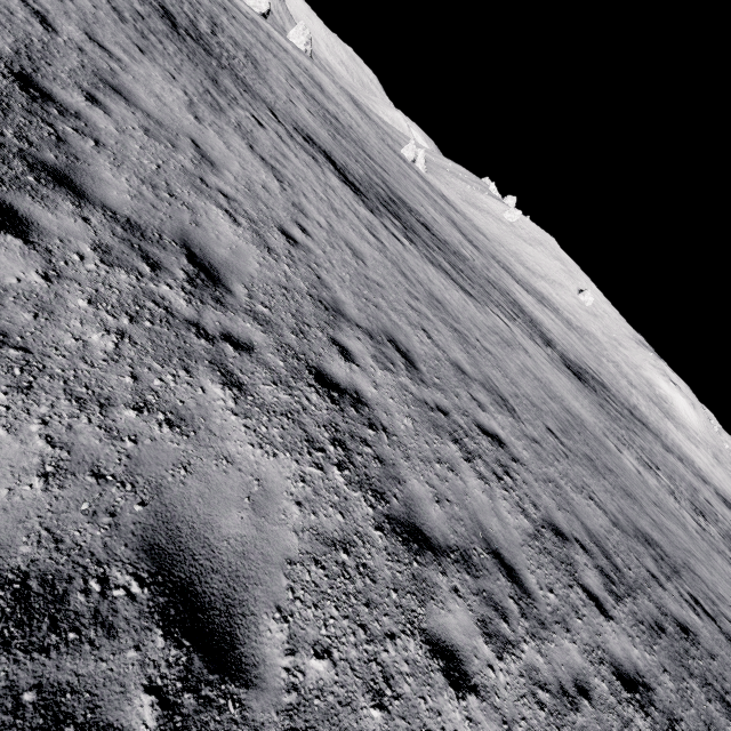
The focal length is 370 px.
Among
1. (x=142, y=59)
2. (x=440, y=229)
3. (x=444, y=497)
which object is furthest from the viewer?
(x=440, y=229)

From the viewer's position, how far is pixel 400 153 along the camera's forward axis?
2463 inches

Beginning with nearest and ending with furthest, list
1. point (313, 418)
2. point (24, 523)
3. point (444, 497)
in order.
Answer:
point (24, 523)
point (313, 418)
point (444, 497)

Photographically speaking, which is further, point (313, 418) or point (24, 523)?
point (313, 418)

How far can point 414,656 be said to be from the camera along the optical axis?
3.18 meters

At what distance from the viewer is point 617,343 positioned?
68625 millimetres

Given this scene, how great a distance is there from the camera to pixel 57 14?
24.0 feet

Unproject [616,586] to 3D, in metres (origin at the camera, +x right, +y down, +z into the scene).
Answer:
(4.70, 4.14, 6.85)

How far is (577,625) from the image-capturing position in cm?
516

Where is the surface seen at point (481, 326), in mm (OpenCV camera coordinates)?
(4728, -1607, 14906)

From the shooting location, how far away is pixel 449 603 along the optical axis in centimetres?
386

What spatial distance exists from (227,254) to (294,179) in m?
6.57

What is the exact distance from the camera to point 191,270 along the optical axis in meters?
4.73

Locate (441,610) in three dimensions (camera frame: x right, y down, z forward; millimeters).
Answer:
(774, 2495, 3723)

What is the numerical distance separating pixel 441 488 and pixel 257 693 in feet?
11.2

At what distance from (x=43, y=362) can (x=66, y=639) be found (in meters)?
1.89

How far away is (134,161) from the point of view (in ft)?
18.3

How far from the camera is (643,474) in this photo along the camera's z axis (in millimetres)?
16672

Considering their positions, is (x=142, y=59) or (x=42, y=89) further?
(x=142, y=59)

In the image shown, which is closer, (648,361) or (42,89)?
(42,89)

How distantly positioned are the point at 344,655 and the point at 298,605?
508 mm

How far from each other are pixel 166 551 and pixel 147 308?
2454 millimetres

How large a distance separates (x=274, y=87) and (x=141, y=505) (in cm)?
2608
